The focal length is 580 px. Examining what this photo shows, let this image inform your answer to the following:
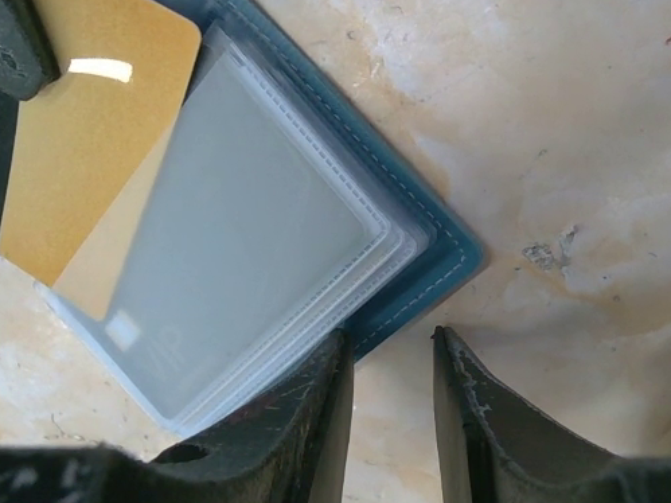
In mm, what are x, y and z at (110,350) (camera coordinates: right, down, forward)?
(-59, 26, 163)

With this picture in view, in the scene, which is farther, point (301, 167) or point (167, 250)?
point (167, 250)

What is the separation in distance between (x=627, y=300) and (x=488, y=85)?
0.192 feet

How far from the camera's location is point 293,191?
0.12 meters

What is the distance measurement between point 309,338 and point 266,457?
0.218ft

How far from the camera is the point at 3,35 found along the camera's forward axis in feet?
0.41

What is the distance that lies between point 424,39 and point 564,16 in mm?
28

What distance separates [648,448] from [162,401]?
0.13 meters

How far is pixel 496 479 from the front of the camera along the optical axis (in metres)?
0.06

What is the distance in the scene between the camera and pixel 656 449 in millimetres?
137

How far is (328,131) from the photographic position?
0.12m

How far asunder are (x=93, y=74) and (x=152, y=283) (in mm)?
49

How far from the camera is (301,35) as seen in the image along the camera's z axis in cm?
12.9

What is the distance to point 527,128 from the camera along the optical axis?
12.0 cm

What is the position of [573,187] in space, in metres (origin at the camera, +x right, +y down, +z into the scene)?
(0.052, -0.014, 0.121)

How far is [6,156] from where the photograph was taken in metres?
0.15

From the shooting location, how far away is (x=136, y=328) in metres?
0.16

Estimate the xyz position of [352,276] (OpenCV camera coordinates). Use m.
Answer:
(0.004, 0.005, 0.124)

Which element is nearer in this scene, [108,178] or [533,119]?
[533,119]

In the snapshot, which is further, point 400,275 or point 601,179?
point 400,275

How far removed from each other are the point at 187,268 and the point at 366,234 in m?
0.05
